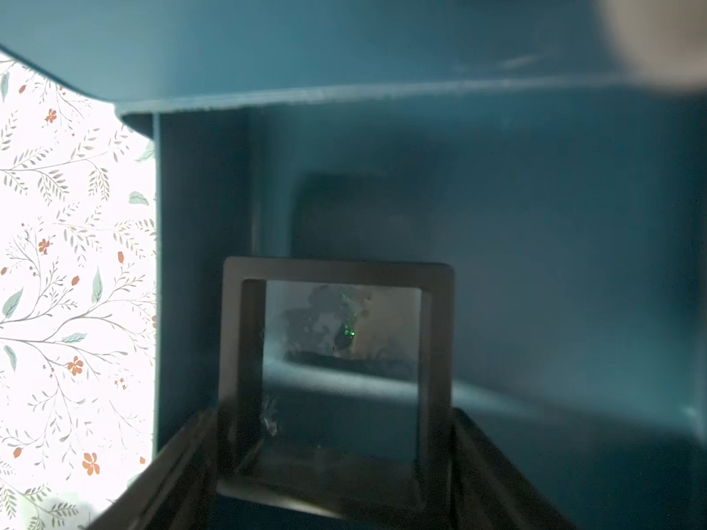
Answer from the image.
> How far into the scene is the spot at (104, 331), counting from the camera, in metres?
The spot at (104, 331) sits about 0.235 metres away.
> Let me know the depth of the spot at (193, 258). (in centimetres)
Maybe 9.7 centimetres.
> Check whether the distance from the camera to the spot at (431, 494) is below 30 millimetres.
no
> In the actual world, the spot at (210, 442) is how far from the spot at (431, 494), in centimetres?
Looks like 5.6 centimetres.
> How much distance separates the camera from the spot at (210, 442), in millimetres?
The camera is 73 millimetres from the spot at (210, 442).
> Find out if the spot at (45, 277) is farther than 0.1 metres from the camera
yes
